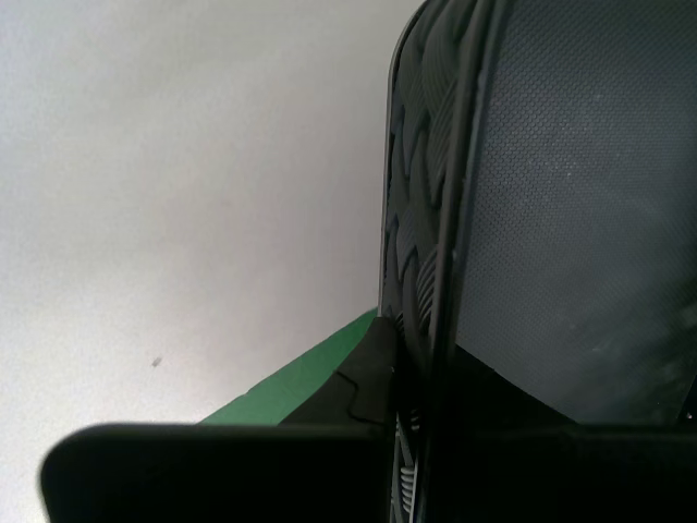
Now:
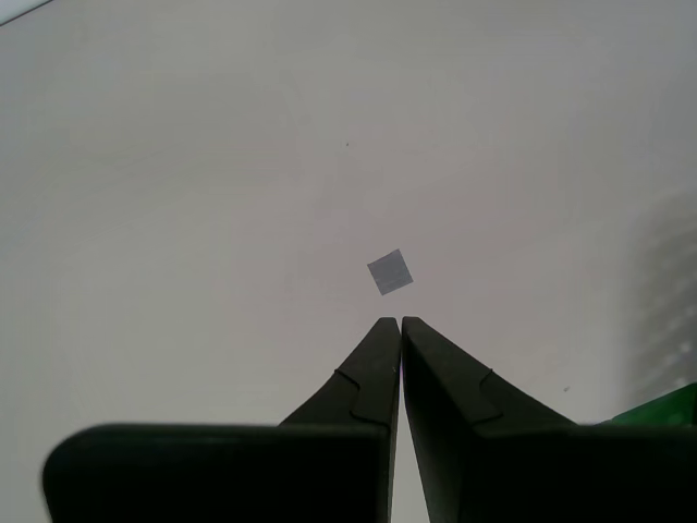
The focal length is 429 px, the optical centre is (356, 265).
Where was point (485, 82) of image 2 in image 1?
out of view
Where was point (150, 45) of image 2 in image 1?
out of view
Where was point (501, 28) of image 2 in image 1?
out of view
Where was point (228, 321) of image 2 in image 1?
out of view
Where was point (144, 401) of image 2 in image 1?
out of view
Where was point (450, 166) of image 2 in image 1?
out of view
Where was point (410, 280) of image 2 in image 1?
out of view
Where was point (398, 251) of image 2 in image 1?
out of view
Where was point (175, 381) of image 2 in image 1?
out of view
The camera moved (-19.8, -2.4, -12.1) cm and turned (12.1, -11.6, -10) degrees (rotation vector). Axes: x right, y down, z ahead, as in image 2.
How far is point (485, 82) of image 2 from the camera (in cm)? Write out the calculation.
Match in image 1: out of view, so can't triangulate
Depth ≈ 28.6 cm
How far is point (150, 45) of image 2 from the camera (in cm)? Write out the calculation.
Match in image 1: out of view, so can't triangulate
Depth ≈ 30.2 cm
